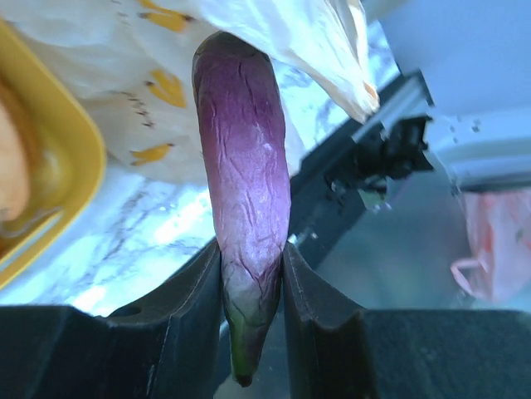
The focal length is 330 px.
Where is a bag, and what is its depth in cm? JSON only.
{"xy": [493, 276], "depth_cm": 77.7}
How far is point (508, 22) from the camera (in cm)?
58.6
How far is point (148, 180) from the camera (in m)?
0.39
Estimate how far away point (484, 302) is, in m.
0.79
